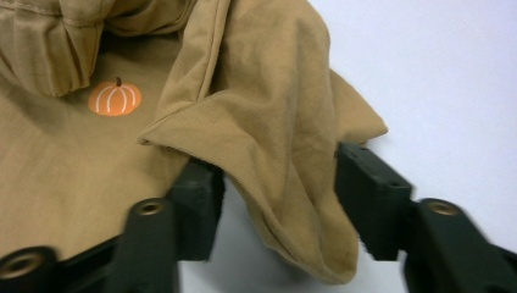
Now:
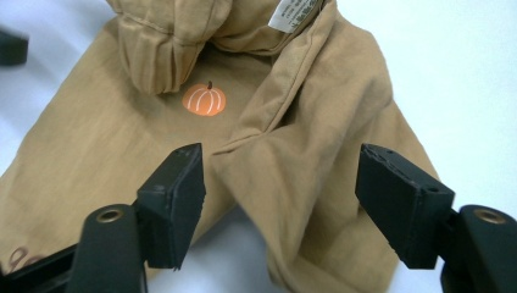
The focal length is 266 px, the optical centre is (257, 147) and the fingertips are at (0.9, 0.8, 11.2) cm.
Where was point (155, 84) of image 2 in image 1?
[58, 82]
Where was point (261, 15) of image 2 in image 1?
out of view
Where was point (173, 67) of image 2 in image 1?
[75, 57]
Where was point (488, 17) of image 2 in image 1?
out of view
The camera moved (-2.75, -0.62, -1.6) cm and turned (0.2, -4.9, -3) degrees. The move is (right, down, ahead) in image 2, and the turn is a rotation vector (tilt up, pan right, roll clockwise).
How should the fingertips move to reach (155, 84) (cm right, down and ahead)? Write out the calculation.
Same point in image 1: (58, 82)
Lens distortion: small
Corrected for the turn = (58, 82) rotated by (-0.2, 4.9, 3) degrees = (95, 77)
Disparity in x = 95 - 155 = -60 px
Pixels from centre = 95 - 257 = -162 px
Depth = (focal length × move right - pixels from centre × move ahead) / disparity = (266 × (-2.75) - (-162) × (-1.6)) / (-60) = (-731.5 - 259.2) / (-60) = -990.7 / (-60) = 16.5 cm
Right of the camera = (x - centre x) × depth / focal length = (155 - 257) × 16.5 / 266 = -6.3 cm
Down from the camera = (y - centre y) × depth / focal length = (84 - 147) × 16.5 / 266 = -3.9 cm
From the fingertips = (right, down, depth) - fingertips = (-6.3, -3.9, 16.5) - (0.9, 0.8, 11.2) = (-7.2, -4.7, 5.3) cm
Is that point where the fingertips would close? no
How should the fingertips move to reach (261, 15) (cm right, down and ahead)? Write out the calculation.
Same point in image 1: out of view, so can't triangulate
Depth ≈ 15.3 cm
Right of the camera = (x - centre x) × depth / focal length = (261 - 257) × 15.3 / 266 = 0.2 cm
Down from the camera = (y - centre y) × depth / focal length = (15 - 147) × 15.3 / 266 = -7.6 cm
From the fingertips = (right, down, depth) - fingertips = (0.2, -7.6, 15.3) - (0.9, 0.8, 11.2) = (-0.7, -8.4, 4.1) cm
Is that point where the fingertips would close? no
